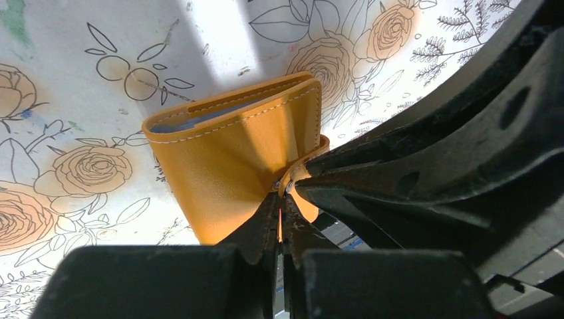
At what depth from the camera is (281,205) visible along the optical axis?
0.404 feet

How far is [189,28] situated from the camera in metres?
0.098

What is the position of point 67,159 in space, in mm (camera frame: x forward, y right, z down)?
(108, -82, -1)

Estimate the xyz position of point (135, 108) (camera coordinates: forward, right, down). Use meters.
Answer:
(0.107, -0.056, -0.020)

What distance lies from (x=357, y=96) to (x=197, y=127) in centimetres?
9.3

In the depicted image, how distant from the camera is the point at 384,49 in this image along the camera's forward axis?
143 millimetres

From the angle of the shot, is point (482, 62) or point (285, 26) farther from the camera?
point (285, 26)

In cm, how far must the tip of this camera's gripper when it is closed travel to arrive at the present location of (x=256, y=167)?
3.0

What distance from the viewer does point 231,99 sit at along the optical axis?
116 mm

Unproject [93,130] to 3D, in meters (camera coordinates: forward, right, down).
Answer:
(0.105, -0.071, -0.012)

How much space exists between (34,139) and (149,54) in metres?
0.050

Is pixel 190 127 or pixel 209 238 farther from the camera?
pixel 209 238

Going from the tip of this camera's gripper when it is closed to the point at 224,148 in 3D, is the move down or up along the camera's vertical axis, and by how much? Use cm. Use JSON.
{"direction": "up", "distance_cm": 2.4}

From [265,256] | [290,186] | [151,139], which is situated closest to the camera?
[265,256]

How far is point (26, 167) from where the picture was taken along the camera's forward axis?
10.3 cm

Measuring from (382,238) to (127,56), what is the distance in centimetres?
11.5

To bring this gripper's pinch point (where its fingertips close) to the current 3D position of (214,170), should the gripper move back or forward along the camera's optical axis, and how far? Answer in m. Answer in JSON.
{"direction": "back", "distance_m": 0.034}

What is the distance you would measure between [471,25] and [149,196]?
19.8cm

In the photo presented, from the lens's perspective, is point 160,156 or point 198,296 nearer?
point 198,296

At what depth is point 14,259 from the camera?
0.412 ft

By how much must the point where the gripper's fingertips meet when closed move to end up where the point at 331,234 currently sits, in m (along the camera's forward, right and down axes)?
(0.099, 0.044, 0.044)

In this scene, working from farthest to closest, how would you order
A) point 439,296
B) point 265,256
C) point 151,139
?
point 151,139
point 265,256
point 439,296

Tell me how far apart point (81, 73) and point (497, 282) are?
133mm

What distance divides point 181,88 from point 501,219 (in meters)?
0.106

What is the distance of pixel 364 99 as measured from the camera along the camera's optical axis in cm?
16.1

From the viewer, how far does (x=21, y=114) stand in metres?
0.092

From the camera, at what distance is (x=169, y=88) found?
0.108 meters
